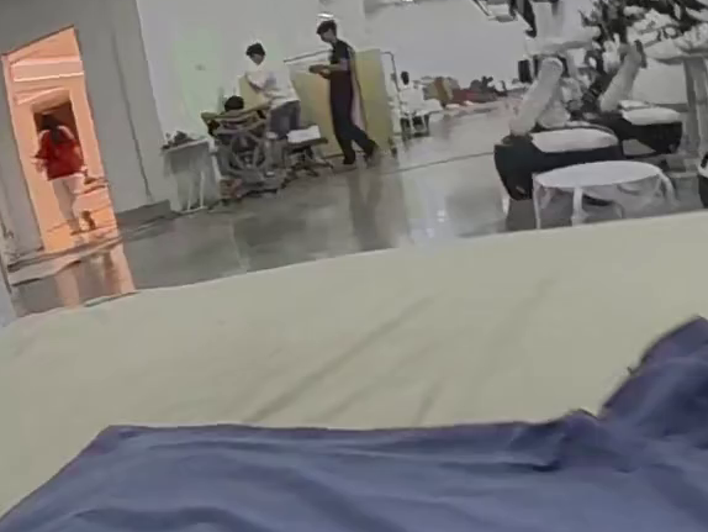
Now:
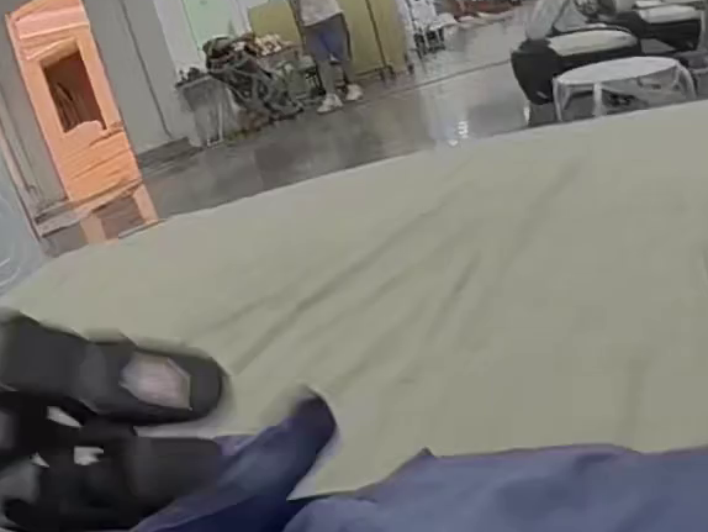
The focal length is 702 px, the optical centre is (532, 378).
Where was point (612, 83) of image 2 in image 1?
[592, 187]
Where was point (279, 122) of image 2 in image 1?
[260, 196]
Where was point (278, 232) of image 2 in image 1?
[246, 319]
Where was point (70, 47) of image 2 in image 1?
[63, 96]
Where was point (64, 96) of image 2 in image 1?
[51, 146]
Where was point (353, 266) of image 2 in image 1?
[319, 365]
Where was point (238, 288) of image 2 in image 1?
[201, 376]
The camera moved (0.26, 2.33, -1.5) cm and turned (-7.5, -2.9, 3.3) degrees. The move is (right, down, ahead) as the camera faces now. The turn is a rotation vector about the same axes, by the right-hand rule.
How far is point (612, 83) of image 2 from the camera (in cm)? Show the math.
Match in image 1: (592, 187)
Lens distortion: too large to triangulate
Depth ≈ 151.3 cm
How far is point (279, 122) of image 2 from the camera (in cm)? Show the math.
Match in image 1: (260, 196)
Lens distortion: too large to triangulate
Depth ≈ 645.4 cm
